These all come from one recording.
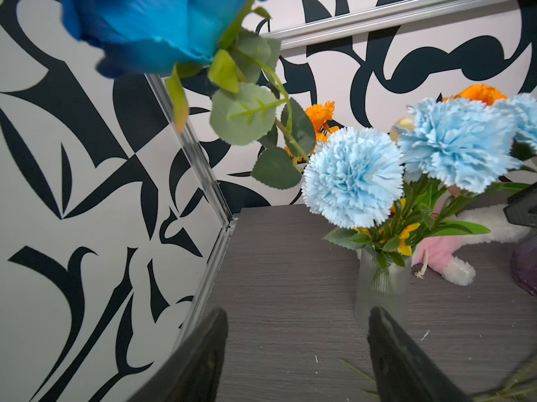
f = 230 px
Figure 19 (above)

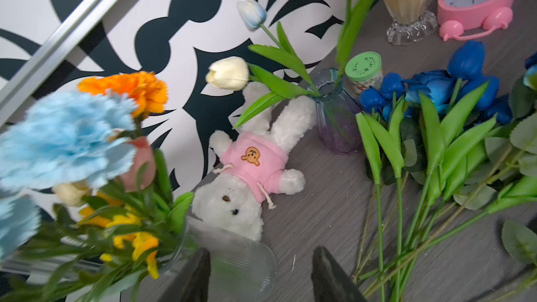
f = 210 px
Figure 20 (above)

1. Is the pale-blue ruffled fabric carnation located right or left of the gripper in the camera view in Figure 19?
right
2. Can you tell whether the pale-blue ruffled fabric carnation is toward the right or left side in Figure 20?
left
